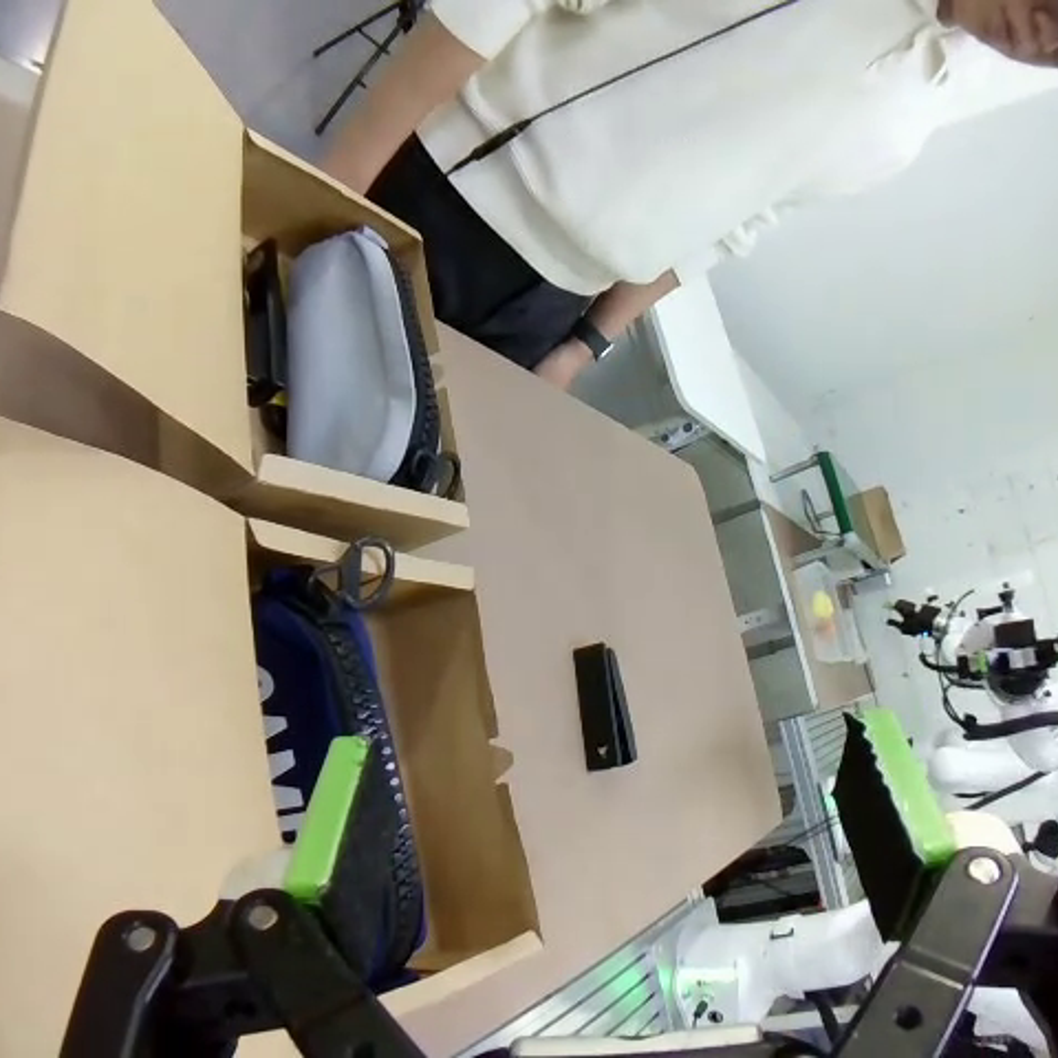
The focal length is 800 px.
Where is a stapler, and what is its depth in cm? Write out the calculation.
Location: (602, 702)
Edges: (597, 645), (612, 767)
Size in the image = √((612 - 597)² + (767 - 645)²) = 123 px
Physical size ≈ 11.8 cm
Distance from the camera = focal length · physical size / size in the image = 800 · 11.8 / 123 = 76.7 cm
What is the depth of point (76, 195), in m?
0.24
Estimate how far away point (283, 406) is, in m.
0.50
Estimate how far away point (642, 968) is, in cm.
92.6
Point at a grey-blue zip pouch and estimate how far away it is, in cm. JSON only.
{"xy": [358, 364], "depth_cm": 47.8}
